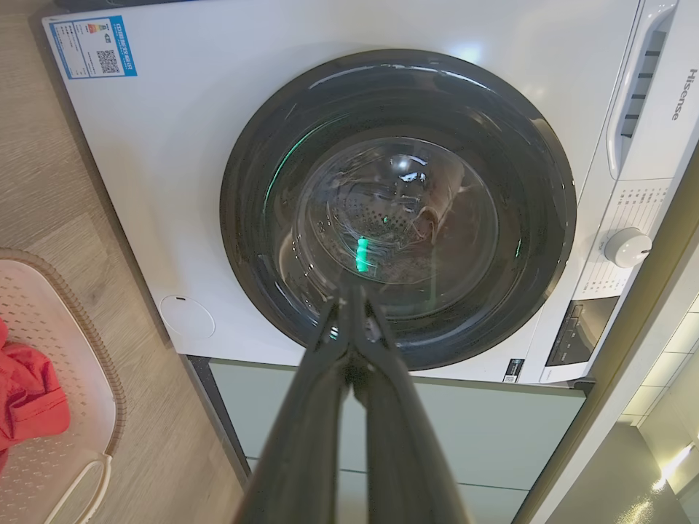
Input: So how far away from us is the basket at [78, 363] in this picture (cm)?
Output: roughly 42.4 centimetres
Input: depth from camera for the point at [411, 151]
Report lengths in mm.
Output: roughly 452 millimetres
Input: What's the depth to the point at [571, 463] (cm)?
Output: roughly 77.9 centimetres
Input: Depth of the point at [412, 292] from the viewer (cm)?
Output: roughly 58.2 centimetres
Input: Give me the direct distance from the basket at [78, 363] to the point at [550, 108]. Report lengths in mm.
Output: roughly 620 millimetres
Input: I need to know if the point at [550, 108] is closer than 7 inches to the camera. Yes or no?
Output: no
